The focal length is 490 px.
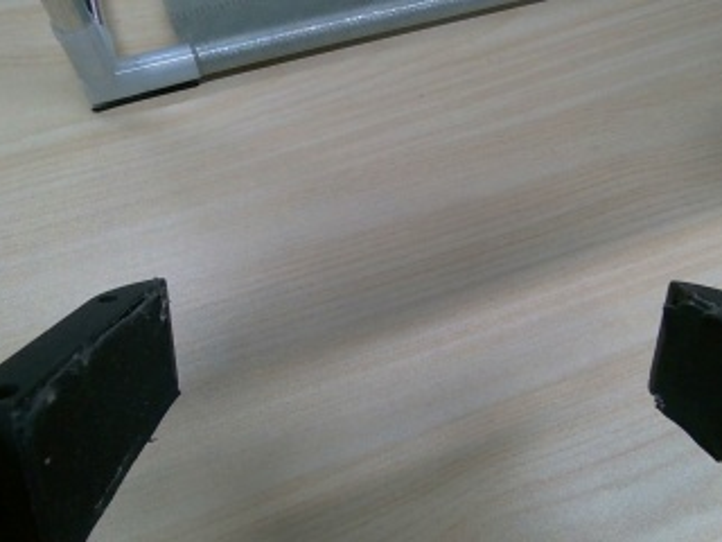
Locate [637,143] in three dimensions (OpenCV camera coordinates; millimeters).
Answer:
(95, -44, 166)

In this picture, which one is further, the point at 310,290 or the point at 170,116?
the point at 170,116

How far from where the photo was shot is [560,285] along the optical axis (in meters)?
0.143

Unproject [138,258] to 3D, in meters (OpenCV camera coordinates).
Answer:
(-0.064, -0.004, 0.141)

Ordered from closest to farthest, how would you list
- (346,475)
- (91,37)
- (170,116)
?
(346,475)
(91,37)
(170,116)

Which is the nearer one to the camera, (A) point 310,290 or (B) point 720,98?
(A) point 310,290

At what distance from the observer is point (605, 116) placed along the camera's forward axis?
0.170m

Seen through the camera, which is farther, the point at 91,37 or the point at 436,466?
the point at 91,37

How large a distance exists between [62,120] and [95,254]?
0.172 ft

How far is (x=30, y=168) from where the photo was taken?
15.2 cm

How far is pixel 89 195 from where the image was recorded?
149 mm

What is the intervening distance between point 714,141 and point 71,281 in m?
0.212

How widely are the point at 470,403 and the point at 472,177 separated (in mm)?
71

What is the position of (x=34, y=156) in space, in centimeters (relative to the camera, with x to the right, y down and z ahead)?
(-10.2, -3.6, 15.4)

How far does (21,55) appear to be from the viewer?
0.171 m

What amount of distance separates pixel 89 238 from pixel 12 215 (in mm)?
25

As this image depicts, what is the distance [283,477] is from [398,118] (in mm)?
117

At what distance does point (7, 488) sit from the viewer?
55 millimetres

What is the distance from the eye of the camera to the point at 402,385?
5.07 inches

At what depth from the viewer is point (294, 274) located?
0.141 meters

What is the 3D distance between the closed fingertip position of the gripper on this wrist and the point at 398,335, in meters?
0.023

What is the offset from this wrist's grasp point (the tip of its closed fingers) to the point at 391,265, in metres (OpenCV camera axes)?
(-0.002, -0.009, 0.030)

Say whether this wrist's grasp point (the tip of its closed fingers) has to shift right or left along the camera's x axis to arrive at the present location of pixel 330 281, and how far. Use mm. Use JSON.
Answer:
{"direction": "left", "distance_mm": 20}

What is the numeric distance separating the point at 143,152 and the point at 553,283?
13.3 cm

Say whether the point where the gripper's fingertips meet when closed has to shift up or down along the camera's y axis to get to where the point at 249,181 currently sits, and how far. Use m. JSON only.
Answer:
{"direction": "up", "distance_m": 0.035}

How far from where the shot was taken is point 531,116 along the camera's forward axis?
0.554ft

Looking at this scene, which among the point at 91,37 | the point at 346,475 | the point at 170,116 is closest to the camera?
the point at 346,475
